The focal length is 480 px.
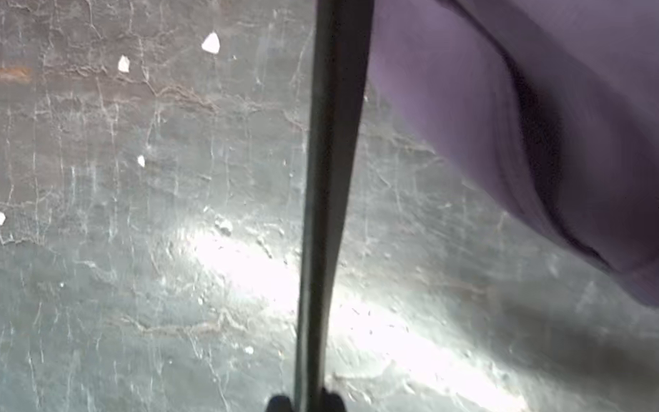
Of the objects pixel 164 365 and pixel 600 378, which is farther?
pixel 164 365

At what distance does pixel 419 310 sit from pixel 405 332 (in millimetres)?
11

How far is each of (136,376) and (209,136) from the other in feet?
0.403

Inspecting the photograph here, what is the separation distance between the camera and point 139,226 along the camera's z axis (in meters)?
0.234

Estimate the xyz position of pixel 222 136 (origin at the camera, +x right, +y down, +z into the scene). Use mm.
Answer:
(-49, -30, 213)

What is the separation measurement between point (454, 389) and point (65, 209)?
0.205 m

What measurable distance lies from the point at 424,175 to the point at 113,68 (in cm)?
15.6

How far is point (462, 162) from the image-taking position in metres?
0.178

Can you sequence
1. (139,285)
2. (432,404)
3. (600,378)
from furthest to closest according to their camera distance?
(139,285), (432,404), (600,378)

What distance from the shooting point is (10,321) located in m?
0.272

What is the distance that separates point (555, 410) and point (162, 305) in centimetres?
17.3

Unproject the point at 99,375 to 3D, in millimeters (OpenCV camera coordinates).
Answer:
(-122, 82, 256)

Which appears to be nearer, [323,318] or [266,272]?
[323,318]

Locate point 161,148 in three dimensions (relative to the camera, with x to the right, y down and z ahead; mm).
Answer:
(-80, -26, 224)

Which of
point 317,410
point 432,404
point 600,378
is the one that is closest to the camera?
point 317,410

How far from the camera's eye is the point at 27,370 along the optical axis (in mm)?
272

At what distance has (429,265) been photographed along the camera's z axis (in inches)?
7.67

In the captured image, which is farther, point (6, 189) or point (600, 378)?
point (6, 189)

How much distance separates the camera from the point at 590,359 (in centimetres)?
18.3

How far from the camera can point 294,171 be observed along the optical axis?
8.11 inches

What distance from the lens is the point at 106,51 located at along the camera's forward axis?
22.6 cm

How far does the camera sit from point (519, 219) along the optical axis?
0.177 meters
